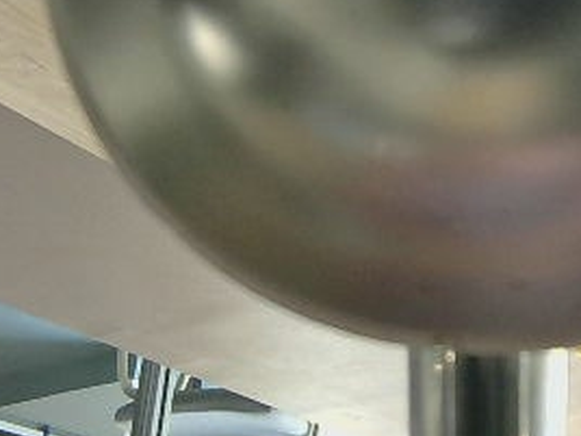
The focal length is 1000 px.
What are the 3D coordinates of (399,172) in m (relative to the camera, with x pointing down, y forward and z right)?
(-0.005, 0.106, 0.012)

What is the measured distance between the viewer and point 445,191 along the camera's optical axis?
10.5 centimetres

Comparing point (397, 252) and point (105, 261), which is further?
point (105, 261)

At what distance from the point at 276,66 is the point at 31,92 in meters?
0.37

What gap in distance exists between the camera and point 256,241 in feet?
0.36

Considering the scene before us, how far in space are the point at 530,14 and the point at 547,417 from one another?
0.142 feet

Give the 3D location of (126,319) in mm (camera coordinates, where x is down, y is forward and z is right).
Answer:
(75, 767, -120)

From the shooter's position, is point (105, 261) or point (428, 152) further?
point (105, 261)

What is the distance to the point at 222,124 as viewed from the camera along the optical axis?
111 mm

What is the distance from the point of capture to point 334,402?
0.94 metres

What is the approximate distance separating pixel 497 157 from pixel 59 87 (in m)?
0.37

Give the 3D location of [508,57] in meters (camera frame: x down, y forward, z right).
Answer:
(-0.018, 0.108, 0.024)

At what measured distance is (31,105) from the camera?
1.529ft

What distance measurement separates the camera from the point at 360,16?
0.11 m

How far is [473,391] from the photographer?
0.10m

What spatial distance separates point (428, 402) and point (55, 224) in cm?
54.3

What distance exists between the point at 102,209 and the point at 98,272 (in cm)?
9.9

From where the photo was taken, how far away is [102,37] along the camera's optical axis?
0.11 m

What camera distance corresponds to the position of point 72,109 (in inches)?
18.33
